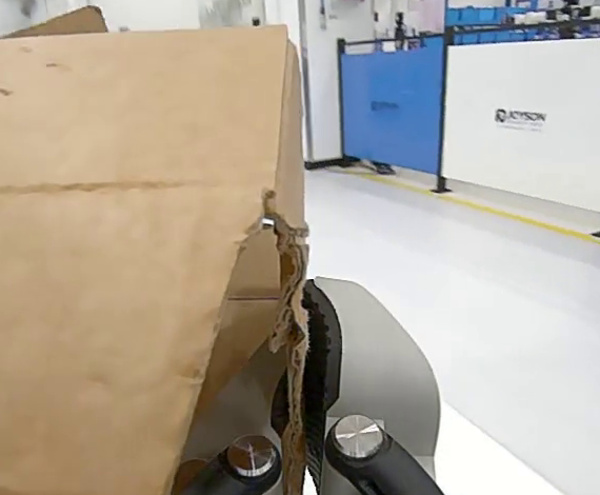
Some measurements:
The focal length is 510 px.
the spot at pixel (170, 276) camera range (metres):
0.07
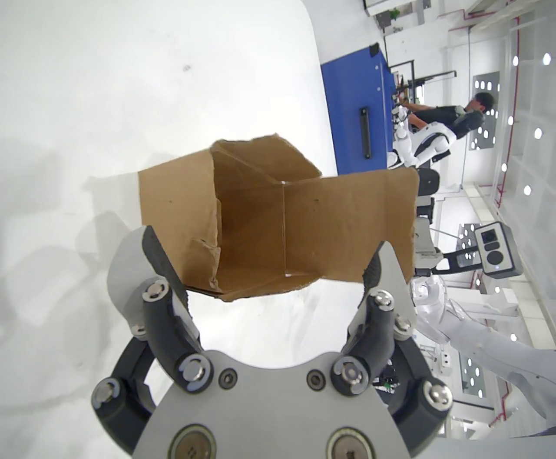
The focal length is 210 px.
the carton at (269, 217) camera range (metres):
0.21
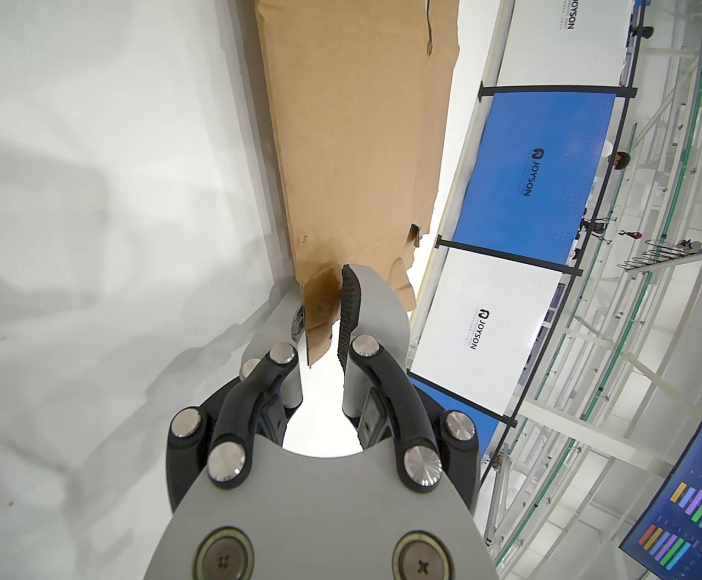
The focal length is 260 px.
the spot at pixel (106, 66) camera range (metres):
0.06
